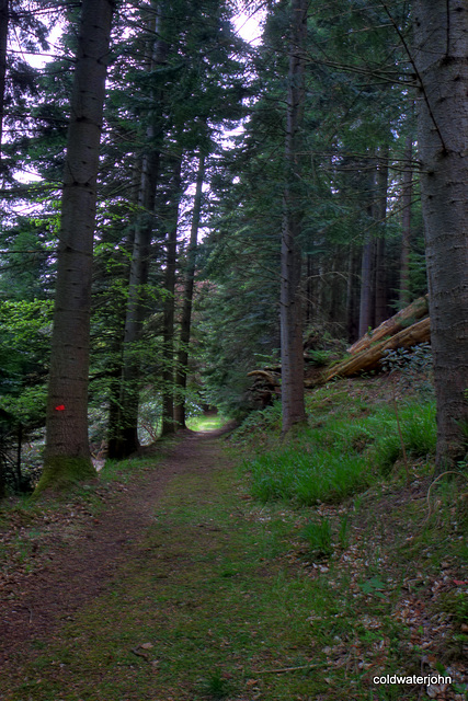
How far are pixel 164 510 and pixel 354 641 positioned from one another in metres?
3.79

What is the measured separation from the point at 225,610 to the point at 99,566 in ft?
4.84

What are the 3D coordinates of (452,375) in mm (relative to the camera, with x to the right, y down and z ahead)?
(1886, 213, 3535)

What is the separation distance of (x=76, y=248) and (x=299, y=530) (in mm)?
5088

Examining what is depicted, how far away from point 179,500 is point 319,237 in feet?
19.6

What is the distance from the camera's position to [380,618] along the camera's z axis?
2688 millimetres

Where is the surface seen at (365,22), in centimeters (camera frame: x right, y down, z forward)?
(201, -503, 626)

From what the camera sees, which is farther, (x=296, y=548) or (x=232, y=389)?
(x=232, y=389)

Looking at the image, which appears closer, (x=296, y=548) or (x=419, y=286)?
(x=296, y=548)

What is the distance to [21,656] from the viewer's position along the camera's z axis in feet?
8.46

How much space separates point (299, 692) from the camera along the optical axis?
225 cm

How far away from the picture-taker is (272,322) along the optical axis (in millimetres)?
14703

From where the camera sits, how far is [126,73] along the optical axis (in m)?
8.51

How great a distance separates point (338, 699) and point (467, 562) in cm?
123

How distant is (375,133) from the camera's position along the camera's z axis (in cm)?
654

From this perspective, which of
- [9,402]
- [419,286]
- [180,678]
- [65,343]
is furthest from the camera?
[419,286]

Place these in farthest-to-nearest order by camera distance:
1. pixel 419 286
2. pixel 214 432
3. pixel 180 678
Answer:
pixel 214 432 > pixel 419 286 > pixel 180 678

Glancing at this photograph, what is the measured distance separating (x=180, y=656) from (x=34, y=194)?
30.7ft

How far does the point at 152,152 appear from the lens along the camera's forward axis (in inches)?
427

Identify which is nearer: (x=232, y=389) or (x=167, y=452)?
(x=167, y=452)

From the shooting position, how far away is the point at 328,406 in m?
9.94

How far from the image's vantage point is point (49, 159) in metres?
10.6

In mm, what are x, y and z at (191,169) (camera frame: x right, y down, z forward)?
(-1460, -6195, 13961)
